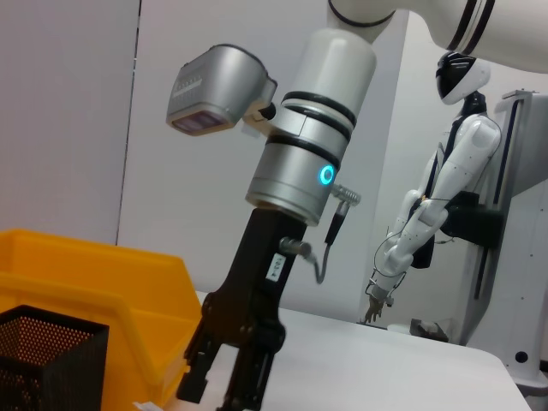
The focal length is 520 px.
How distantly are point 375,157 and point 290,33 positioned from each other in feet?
0.744

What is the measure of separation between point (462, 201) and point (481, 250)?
218 mm

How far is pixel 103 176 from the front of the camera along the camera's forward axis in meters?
0.797

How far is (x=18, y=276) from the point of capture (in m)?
0.408

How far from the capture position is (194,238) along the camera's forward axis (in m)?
0.842

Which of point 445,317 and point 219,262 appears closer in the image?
point 219,262

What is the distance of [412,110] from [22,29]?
82.20 inches

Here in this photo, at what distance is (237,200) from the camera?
826 mm

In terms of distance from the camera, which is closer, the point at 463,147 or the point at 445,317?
the point at 463,147

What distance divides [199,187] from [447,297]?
173.6cm

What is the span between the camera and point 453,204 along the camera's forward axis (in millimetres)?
1891

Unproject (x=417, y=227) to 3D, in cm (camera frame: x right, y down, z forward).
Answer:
(52.8, 6.8, 185.6)

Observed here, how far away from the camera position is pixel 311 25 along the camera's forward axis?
784mm

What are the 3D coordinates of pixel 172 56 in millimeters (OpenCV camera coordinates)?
(-151, -238, 824)

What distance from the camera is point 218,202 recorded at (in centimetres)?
83.2

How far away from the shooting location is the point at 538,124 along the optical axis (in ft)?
6.137

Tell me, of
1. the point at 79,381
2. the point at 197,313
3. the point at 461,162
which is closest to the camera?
the point at 79,381

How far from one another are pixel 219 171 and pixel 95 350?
0.502 meters

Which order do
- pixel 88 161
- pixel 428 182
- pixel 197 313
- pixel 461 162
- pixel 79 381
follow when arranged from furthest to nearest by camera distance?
pixel 428 182 > pixel 461 162 > pixel 88 161 > pixel 197 313 > pixel 79 381

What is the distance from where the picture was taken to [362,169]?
0.787m

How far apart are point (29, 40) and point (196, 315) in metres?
0.358

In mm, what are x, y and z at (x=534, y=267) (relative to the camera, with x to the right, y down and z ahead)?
(957, 214, 1895)
